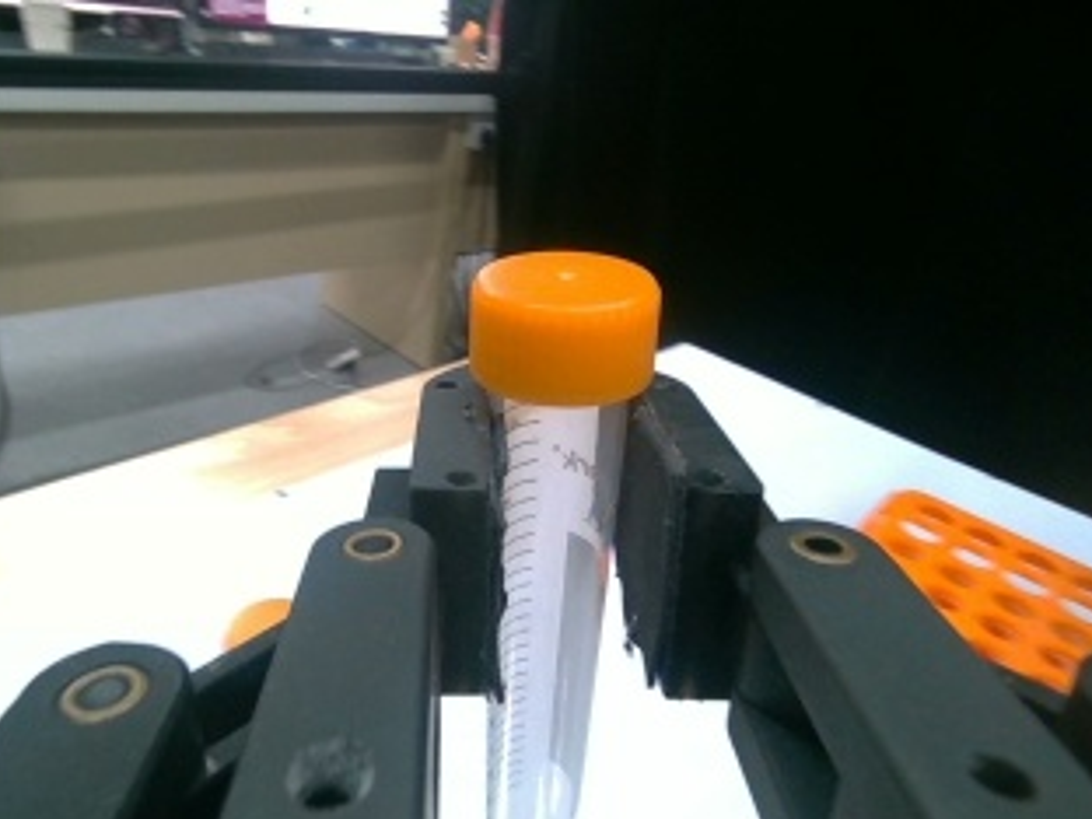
**Question:** Teleop here, how wide is the orange cap located at (561, 341) so I can set the jaws? Measure in centimetres.
**Answer:** 2.2 cm.

**Question:** If I'm looking through this camera, how far away is the orange cap located at (561, 341)? Measure in centimetres.
**Answer:** 8.5 cm.

